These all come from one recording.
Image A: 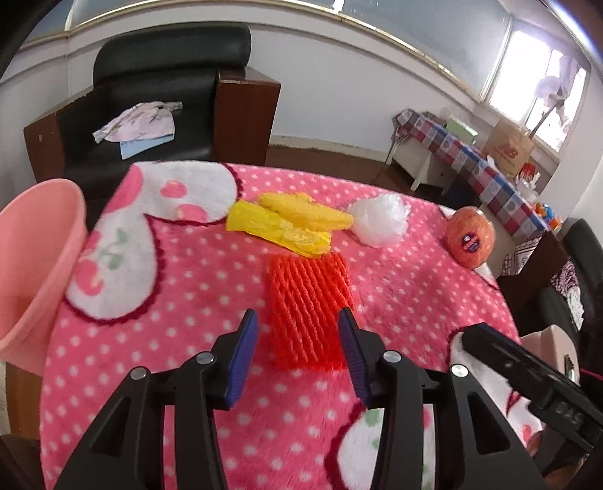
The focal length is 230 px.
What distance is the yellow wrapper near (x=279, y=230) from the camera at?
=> About 196 millimetres.
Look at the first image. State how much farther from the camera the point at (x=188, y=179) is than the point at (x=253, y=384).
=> About 104 millimetres.
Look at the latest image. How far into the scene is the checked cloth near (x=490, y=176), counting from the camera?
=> About 909 millimetres.
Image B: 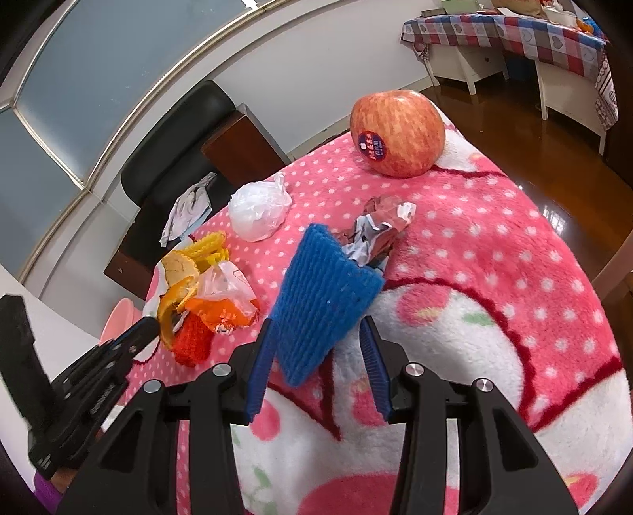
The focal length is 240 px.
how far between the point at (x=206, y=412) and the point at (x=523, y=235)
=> About 172 millimetres.
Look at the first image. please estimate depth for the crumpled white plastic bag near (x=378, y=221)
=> About 210 millimetres.
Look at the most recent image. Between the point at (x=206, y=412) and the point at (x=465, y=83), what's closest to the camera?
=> The point at (x=206, y=412).
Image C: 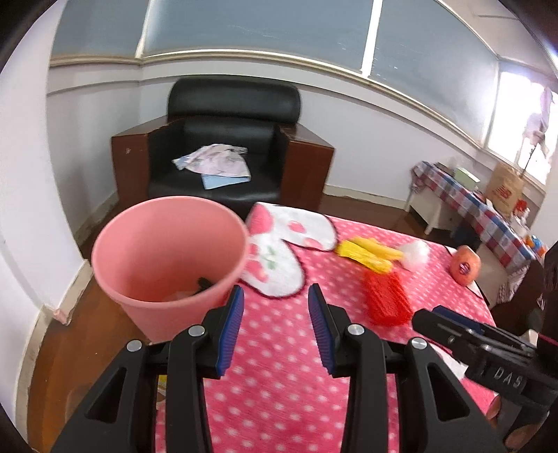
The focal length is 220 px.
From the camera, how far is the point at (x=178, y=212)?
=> About 344 millimetres.
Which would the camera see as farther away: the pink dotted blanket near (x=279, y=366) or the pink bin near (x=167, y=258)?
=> The pink bin.
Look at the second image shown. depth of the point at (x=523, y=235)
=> About 106 millimetres.
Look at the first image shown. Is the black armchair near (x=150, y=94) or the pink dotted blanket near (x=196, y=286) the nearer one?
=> The pink dotted blanket.
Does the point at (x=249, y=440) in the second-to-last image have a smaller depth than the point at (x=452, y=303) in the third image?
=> Yep.
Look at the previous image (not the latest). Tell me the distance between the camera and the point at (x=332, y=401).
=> About 127 millimetres.
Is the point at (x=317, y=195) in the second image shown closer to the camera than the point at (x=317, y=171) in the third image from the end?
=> Yep.
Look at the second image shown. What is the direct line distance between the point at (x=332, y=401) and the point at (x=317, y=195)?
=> About 192 millimetres.
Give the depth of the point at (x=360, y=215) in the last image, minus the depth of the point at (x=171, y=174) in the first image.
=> 1332 millimetres.
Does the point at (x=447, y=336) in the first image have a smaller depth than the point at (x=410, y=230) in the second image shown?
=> Nope.
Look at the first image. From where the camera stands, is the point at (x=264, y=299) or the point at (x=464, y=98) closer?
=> The point at (x=264, y=299).
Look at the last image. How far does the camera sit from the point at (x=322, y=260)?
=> About 326 millimetres.
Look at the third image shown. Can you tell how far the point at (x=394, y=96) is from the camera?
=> About 1154 millimetres.
